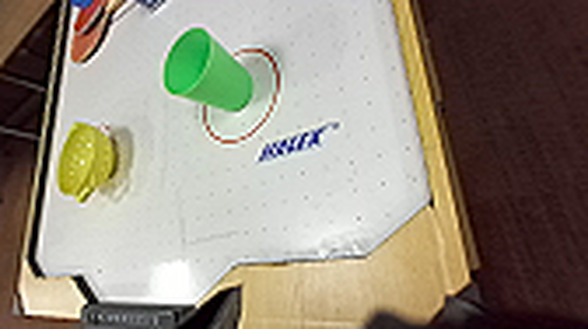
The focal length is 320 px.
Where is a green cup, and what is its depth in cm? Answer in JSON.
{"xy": [208, 71], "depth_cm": 31.6}
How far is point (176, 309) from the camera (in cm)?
37.6
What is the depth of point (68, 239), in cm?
55.2
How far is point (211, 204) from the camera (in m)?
0.38
